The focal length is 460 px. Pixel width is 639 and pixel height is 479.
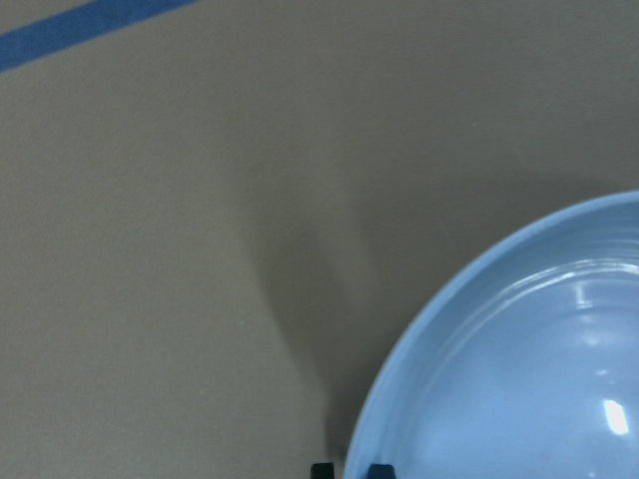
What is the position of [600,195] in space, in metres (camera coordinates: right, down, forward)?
(0.099, -0.017, 0.164)

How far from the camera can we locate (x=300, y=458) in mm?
164

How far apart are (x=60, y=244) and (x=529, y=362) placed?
0.160 metres

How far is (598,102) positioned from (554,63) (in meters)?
0.021

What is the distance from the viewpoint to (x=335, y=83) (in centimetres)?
14.9

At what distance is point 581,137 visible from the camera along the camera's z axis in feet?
0.525

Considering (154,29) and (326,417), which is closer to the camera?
(154,29)

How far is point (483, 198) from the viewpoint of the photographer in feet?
0.523

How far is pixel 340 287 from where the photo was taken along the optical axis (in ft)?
0.519

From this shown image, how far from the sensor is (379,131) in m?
0.153

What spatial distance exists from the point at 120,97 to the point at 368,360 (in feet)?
0.389

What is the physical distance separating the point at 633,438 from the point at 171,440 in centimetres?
16.0

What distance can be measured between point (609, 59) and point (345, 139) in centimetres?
9.5

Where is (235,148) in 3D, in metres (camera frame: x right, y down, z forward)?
(-0.027, -0.030, 0.149)

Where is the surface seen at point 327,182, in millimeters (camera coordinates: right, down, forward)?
(3, -20, 153)

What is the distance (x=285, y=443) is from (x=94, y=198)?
0.105m

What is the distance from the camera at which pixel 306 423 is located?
0.535 ft

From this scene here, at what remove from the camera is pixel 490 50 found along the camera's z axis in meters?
0.153

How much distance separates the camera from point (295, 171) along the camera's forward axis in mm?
152
